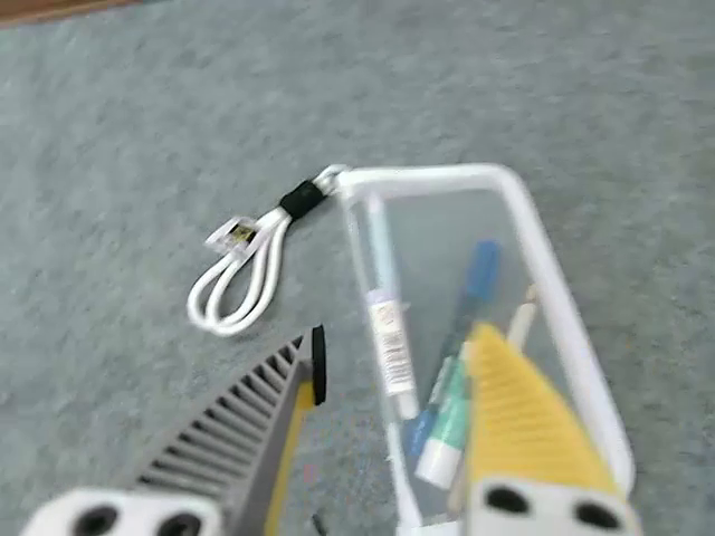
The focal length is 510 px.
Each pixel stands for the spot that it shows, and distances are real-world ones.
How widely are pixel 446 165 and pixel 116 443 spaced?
26.0 centimetres

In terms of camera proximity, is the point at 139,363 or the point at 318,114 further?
the point at 318,114

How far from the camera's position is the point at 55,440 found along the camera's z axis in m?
0.275

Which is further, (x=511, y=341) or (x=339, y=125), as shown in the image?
(x=339, y=125)

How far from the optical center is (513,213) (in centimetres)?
33.0

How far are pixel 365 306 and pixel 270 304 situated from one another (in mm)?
57

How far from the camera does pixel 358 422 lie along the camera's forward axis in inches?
11.09

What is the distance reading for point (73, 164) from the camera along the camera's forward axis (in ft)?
1.095

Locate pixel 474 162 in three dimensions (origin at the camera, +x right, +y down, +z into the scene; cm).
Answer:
(8.7, -6.6, 34.4)

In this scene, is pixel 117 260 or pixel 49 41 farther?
pixel 49 41

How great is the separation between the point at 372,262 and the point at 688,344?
7.65 inches

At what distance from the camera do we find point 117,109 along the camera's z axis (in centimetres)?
34.9

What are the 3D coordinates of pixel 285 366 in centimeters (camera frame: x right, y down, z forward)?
(-1.3, 2.3, 10.8)

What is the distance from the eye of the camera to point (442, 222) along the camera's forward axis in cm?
32.6

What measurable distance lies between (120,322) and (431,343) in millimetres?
183

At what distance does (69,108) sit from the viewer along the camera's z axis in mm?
348

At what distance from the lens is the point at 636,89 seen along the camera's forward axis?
1.213 ft

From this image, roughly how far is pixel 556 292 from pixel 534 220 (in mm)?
49

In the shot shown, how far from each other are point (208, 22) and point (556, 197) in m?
0.279

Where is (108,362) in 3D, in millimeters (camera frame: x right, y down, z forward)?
(-134, 58, 289)

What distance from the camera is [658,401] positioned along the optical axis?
0.292 metres
